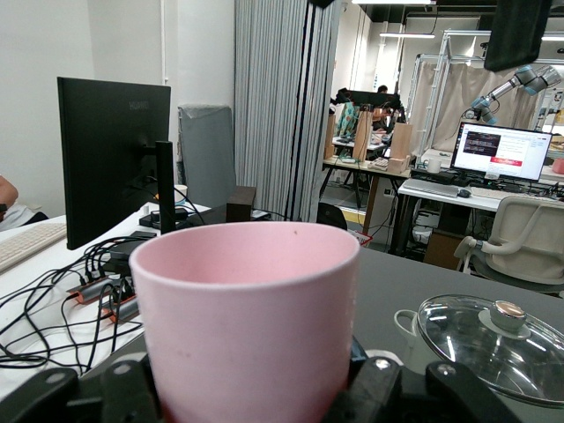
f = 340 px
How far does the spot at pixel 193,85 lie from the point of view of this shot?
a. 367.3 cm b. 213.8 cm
b
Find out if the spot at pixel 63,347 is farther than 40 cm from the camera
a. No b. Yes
b
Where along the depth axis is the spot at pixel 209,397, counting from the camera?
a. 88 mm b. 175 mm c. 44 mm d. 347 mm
a
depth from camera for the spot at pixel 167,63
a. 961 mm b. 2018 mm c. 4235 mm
b
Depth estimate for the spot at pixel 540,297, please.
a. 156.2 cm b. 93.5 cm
b
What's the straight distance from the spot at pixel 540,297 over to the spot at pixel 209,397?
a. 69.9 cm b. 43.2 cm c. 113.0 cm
c
